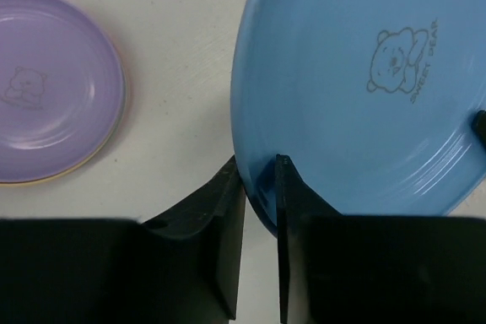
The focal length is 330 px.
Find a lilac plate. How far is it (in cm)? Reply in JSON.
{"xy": [62, 87], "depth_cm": 36.0}
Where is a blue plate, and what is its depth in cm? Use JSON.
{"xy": [386, 29], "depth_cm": 15.7}
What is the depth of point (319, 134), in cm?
16.4
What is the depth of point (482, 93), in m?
0.210
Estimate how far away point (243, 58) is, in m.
0.110
